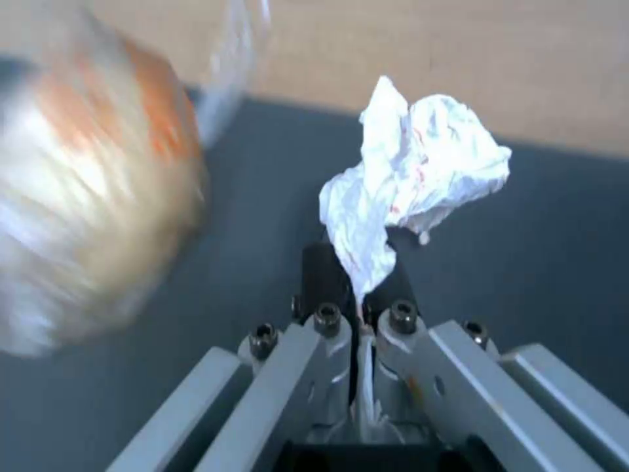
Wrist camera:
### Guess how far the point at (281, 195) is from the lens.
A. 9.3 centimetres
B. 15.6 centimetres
B

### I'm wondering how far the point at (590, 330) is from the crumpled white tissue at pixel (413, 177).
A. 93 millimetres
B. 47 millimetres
A

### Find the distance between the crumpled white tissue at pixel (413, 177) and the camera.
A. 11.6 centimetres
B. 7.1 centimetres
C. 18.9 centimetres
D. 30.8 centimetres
A

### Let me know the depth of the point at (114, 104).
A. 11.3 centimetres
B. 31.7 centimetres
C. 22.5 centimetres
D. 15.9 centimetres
A

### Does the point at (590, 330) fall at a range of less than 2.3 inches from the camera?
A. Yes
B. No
B

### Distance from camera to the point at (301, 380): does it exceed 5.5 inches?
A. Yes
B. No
B

